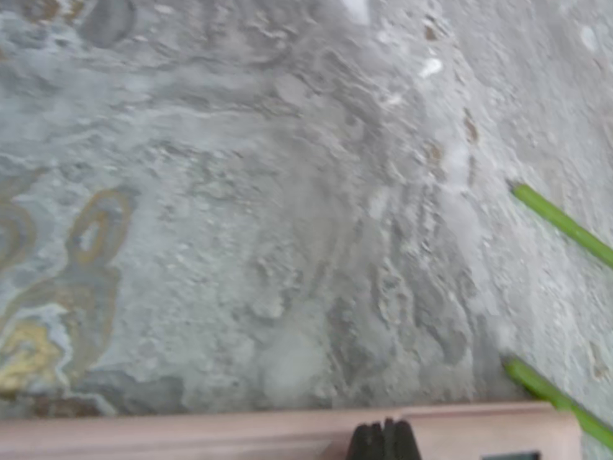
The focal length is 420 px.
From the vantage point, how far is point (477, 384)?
131mm

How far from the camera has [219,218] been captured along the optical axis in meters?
0.114

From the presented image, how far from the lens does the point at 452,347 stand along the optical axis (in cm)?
12.9

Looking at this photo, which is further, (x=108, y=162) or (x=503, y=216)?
(x=503, y=216)

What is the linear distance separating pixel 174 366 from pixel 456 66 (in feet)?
0.402

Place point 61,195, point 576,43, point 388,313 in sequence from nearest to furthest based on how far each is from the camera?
1. point 61,195
2. point 388,313
3. point 576,43

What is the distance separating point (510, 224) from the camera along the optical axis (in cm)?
14.0

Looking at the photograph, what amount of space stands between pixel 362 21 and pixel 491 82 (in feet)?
0.175

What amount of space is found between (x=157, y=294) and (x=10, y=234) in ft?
0.100

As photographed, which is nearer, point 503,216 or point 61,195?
point 61,195

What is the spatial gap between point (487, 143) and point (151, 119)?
10.6 cm

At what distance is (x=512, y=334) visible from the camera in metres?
0.136

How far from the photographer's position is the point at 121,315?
104 mm

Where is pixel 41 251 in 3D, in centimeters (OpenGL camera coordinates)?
(-5.4, -0.4, -10.0)

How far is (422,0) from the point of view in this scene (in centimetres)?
13.7

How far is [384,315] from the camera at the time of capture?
12.4 cm

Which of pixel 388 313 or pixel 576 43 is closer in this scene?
pixel 388 313

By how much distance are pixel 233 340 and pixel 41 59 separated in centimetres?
7.5

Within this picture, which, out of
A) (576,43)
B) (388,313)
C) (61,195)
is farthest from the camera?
(576,43)

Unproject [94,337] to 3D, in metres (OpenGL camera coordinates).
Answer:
(-0.044, -0.021, -0.102)

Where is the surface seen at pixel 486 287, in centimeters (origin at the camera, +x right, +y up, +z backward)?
(6.2, -1.9, -13.5)

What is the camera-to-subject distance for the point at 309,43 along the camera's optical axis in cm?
12.5

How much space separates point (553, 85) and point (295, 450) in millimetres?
152
